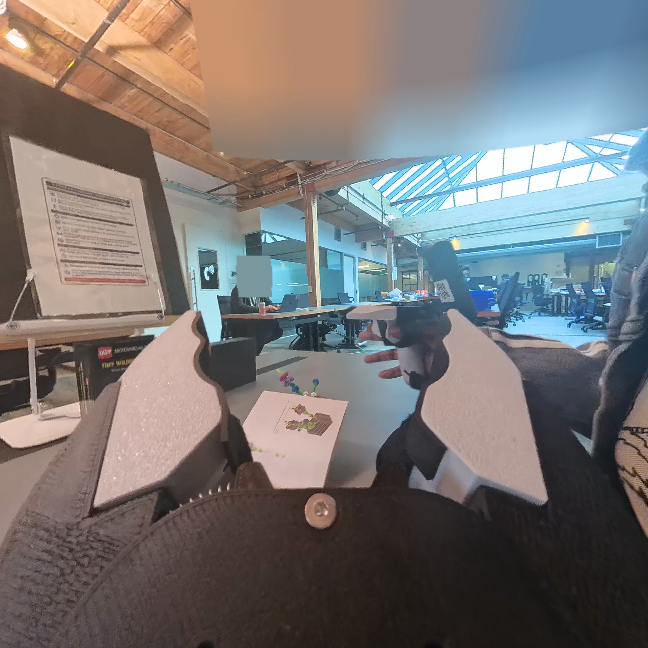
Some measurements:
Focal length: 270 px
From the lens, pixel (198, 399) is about 76 mm away.
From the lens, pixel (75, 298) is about 438 mm away.
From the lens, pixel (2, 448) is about 362 mm away.
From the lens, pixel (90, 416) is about 72 mm away.
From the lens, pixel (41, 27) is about 2492 mm away.
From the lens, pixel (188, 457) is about 62 mm away.
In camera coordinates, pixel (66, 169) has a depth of 467 mm.
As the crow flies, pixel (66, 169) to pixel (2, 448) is 443 mm.
